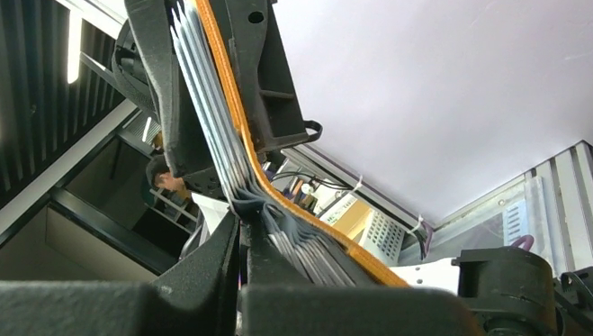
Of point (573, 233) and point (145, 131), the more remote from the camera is point (145, 131).
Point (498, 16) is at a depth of 0.51 m.
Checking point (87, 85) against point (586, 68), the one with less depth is point (586, 68).
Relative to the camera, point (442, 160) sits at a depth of 0.68 m.
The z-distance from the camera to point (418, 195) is 0.75 m.
